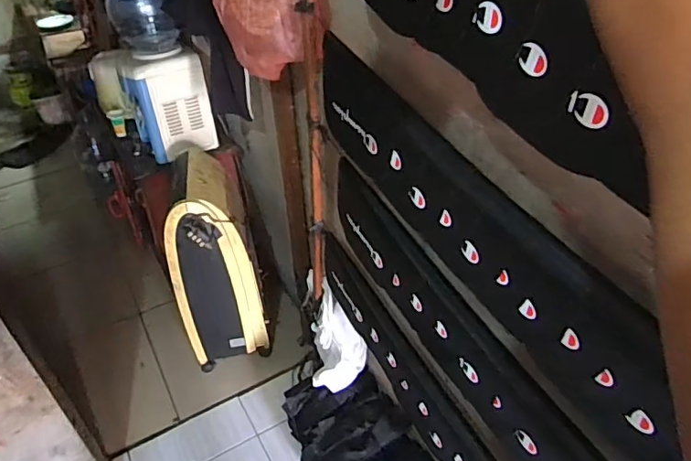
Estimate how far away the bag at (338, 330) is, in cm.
160.2
